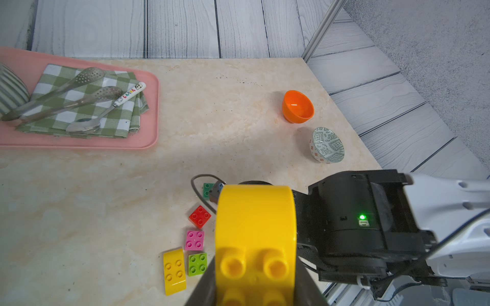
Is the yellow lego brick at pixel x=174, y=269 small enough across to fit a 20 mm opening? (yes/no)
no
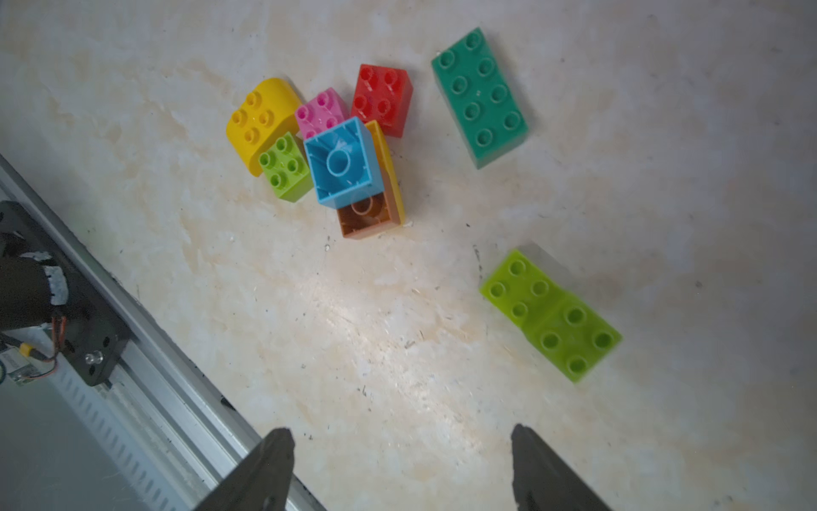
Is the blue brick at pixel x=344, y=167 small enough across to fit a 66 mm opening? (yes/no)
yes
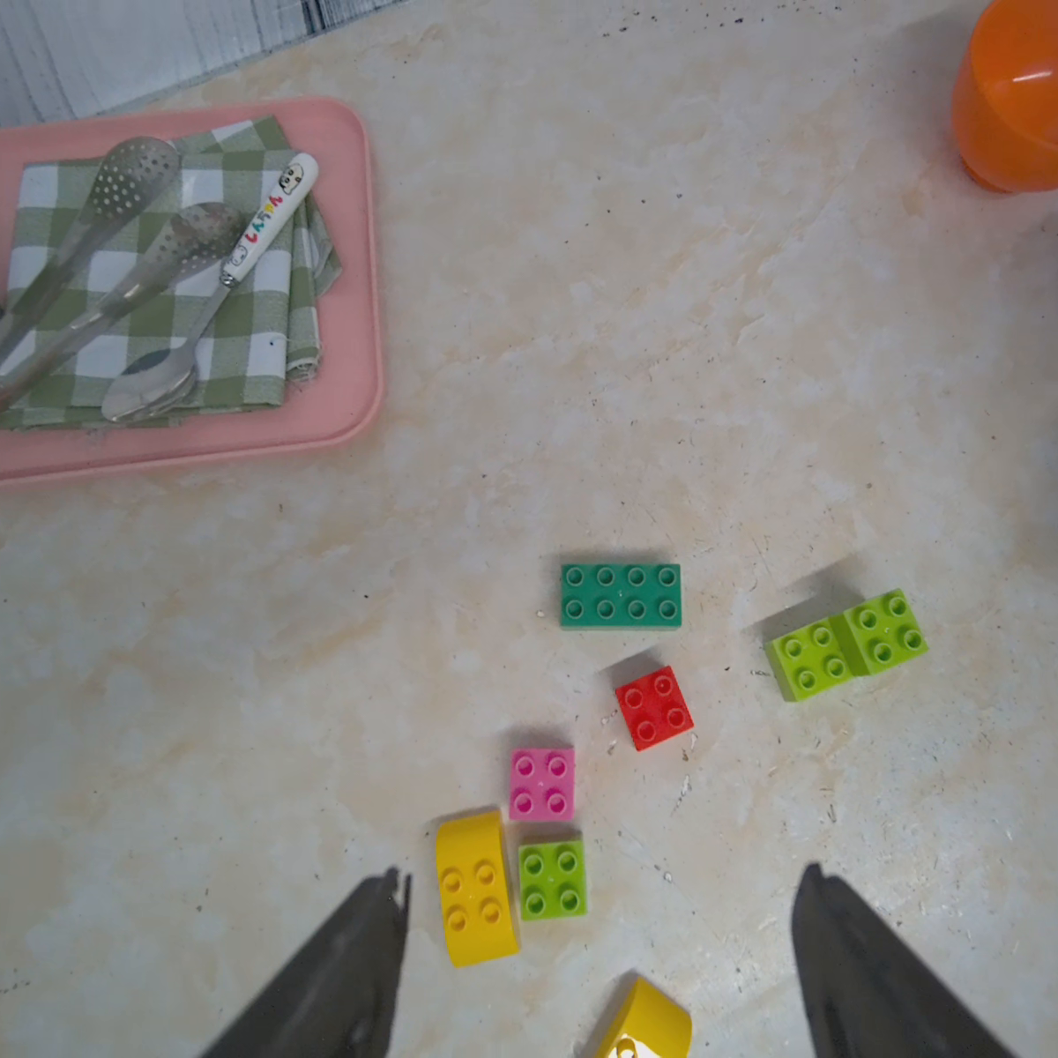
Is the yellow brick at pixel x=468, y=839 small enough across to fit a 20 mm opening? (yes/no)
no
